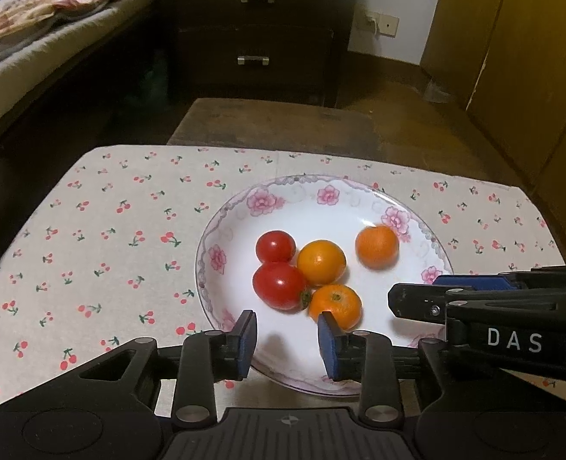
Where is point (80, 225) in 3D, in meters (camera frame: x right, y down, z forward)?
(-0.190, -0.007, 0.260)

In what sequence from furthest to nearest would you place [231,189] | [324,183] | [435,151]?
[435,151], [231,189], [324,183]

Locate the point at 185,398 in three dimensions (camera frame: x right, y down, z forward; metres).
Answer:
(-0.023, 0.039, 0.066)

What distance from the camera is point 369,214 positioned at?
0.906 feet

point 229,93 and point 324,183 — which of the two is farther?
point 229,93

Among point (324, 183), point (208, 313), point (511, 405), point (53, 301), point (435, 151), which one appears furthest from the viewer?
point (435, 151)

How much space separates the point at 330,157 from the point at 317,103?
0.750 m

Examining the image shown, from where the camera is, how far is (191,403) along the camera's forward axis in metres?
0.064

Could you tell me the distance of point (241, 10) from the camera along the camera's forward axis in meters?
0.757

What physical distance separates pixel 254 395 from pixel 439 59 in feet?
4.496

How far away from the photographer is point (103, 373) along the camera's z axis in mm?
74

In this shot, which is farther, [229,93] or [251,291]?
[229,93]

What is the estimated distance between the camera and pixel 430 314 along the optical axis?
0.472 ft

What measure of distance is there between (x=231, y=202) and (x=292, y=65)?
0.811 metres

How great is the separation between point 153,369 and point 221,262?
143mm

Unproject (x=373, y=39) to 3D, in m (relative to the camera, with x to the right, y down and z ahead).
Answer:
(0.384, -0.825, 1.170)

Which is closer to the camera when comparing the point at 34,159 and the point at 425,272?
the point at 425,272

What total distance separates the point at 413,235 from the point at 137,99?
773 mm

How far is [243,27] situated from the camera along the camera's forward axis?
0.794 meters

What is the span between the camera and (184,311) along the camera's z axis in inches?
8.54

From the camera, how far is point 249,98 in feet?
3.193

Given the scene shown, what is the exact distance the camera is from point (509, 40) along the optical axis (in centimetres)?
66.4

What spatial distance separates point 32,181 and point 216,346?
0.398 meters
